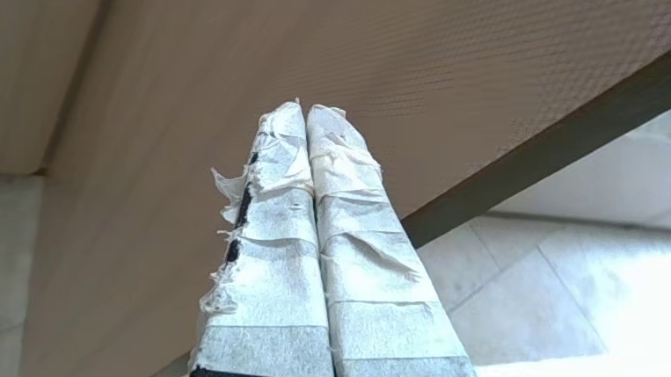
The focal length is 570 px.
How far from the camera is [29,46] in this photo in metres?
0.583

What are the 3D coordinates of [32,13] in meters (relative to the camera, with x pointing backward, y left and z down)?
(-0.544, 0.310, -0.180)

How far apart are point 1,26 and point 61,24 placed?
2.46 inches

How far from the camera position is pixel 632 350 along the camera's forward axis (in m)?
1.540

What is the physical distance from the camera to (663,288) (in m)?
1.757

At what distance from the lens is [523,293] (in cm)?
142.0

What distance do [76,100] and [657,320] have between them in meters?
1.601

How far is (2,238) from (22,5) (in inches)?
16.48

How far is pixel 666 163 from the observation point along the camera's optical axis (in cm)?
137.0

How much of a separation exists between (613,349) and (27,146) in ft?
4.600

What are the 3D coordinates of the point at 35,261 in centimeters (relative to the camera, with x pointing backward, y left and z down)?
(-78.9, 43.6, 10.7)

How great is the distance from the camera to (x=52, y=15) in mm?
552

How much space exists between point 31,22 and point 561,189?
1.195 meters

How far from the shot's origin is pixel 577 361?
1.410 metres

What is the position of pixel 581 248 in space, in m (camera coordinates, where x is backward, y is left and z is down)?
(-1.649, -0.656, 0.157)

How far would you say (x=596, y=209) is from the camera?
5.215 ft

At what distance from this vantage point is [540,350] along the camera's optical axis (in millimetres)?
1357
